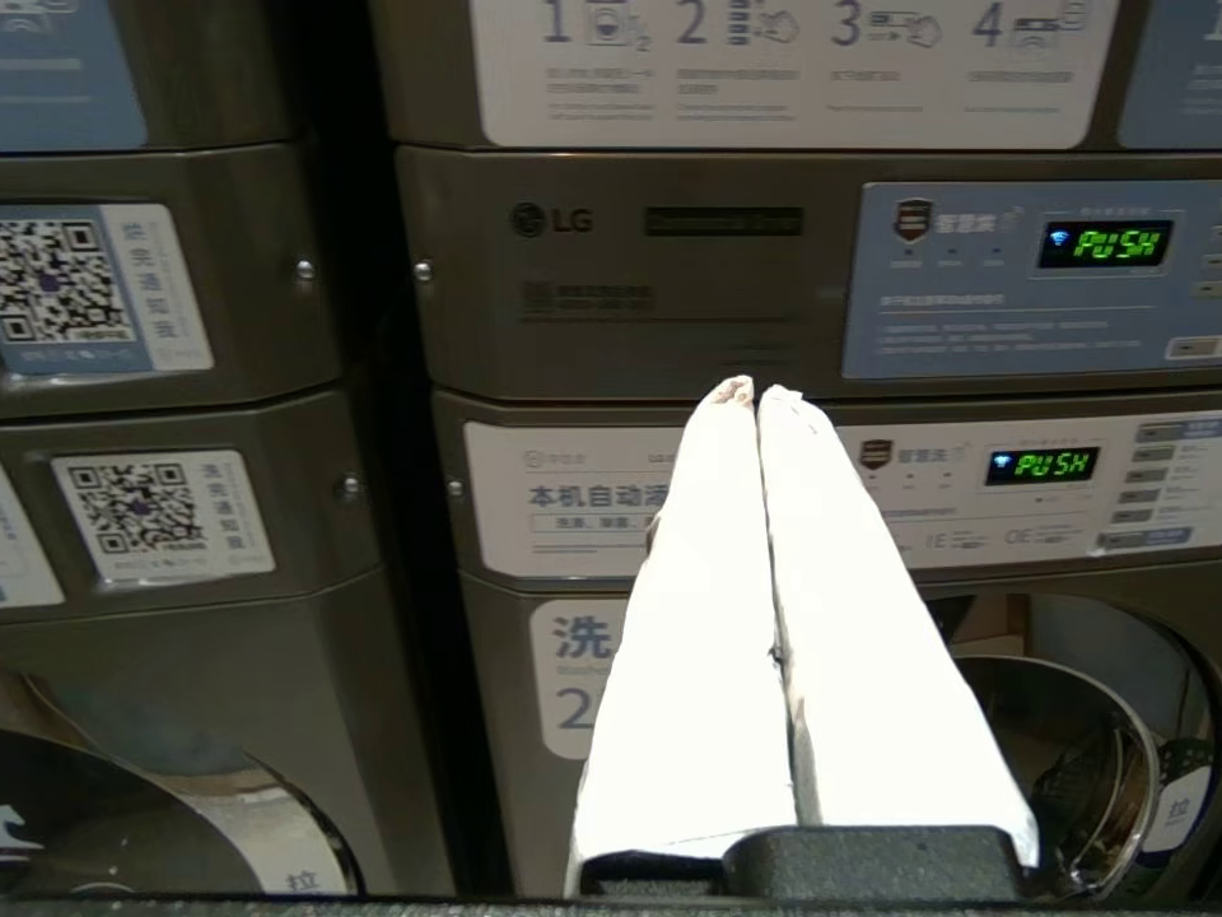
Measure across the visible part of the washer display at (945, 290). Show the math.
Actual size ≈ 12.7 cm
Endpoints: (945, 157), (945, 394)
Size in pixels = 394 - 157 = 237 px
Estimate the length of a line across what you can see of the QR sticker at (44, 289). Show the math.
Actual size ≈ 6.2 cm
Endpoints: (44, 219), (44, 341)
Size in pixels = 341 - 219 = 122 px
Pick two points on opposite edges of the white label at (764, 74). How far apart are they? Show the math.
Actual size ≈ 28.5 cm
Endpoints: (477, 74), (1100, 74)
Size in pixels = 1100 - 477 = 623 px
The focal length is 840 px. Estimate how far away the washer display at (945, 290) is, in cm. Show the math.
Distance = focal length * actual size / size in pixels = 840 * 12.7 / 237 = 45.0 cm
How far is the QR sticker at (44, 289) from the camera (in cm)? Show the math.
Distance = focal length * actual size / size in pixels = 840 * 6.2 / 122 = 42.7 cm
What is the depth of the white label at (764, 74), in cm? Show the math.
Distance = focal length * actual size / size in pixels = 840 * 28.5 / 623 = 38.4 cm
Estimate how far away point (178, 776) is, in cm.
59.1
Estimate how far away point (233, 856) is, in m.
0.639
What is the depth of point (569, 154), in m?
0.389
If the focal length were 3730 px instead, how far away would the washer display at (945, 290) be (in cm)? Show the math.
Distance = focal length * actual size / size in pixels = 3730 * 12.7 / 237 = 199.9 cm
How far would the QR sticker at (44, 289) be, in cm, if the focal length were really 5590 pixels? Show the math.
Distance = focal length * actual size / size in pixels = 5590 * 6.2 / 122 = 284.1 cm
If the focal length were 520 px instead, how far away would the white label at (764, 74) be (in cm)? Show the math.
Distance = focal length * actual size / size in pixels = 520 * 28.5 / 623 = 23.8 cm
